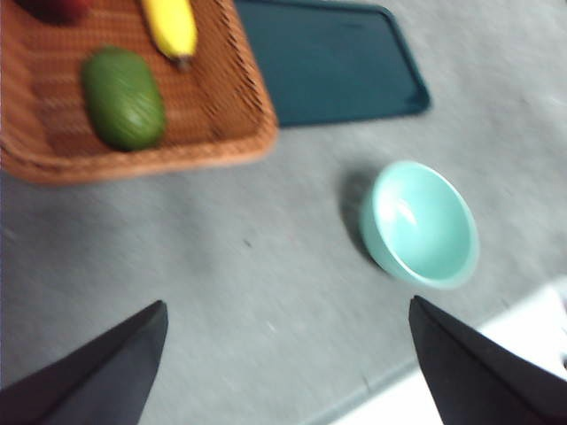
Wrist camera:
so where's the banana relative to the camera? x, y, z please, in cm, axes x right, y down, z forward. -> (-9.9, -16.2, 33.5)
